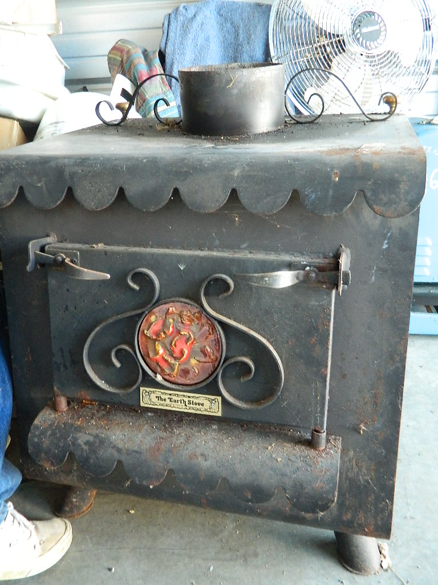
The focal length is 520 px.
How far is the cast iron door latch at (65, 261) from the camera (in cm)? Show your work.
Endpoints: (28, 261), (110, 275)
Physical size: about 12.3 cm
Size in the image = sqrt((110 - 28)^2 + (275 - 261)^2) = 83 px
Distance = focal length * physical size / size in the image = 520 * 12.3 / 83 = 77.1 cm
